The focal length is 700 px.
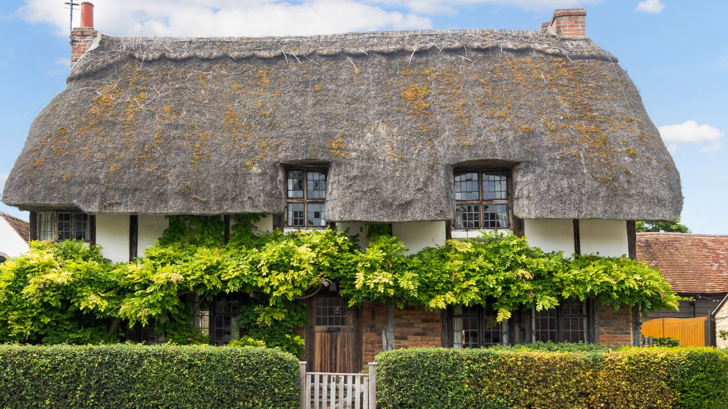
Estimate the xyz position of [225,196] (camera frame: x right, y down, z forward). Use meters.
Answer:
(-2.80, -0.16, 14.16)

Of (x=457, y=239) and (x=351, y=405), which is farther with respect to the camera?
(x=457, y=239)

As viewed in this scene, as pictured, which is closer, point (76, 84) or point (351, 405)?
point (351, 405)

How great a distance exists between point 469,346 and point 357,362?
242 cm

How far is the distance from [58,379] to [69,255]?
490cm

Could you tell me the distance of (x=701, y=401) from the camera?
10.5 metres

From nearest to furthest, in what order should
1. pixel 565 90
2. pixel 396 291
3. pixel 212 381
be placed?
pixel 212 381 → pixel 396 291 → pixel 565 90

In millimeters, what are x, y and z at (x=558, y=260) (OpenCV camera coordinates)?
(3898, 1138, 14220)

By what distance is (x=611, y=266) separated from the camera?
14290 mm

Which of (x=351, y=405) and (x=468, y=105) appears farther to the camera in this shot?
(x=468, y=105)

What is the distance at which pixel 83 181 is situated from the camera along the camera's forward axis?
1432 centimetres

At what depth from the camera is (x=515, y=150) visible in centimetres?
1474

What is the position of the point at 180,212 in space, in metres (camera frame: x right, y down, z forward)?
(-3.72, 0.16, 14.15)

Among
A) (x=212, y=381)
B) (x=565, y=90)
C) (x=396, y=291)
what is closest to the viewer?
(x=212, y=381)

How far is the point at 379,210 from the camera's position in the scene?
13988mm

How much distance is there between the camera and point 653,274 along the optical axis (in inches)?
568

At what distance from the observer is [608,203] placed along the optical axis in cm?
1425

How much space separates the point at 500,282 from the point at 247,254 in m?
5.04

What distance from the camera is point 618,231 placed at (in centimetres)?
1522

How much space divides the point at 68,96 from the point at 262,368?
9.70 metres

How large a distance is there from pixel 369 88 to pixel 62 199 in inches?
277

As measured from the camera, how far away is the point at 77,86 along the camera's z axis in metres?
16.5

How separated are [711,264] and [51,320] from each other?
76.1ft
